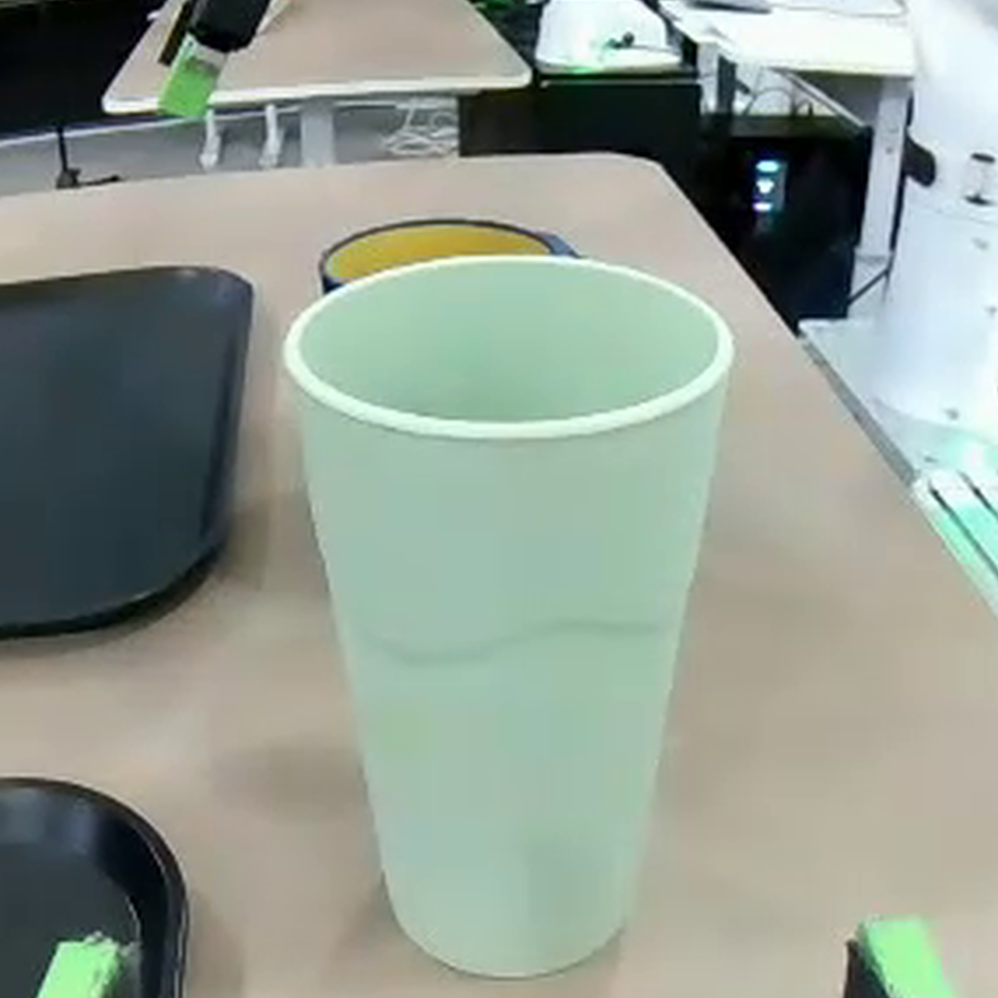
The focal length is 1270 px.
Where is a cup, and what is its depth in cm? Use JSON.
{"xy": [460, 548], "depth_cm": 22.8}
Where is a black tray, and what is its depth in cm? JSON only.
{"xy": [54, 502], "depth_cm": 50.0}
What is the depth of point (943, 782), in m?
0.366
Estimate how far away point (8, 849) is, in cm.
34.2
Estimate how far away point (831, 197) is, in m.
2.557
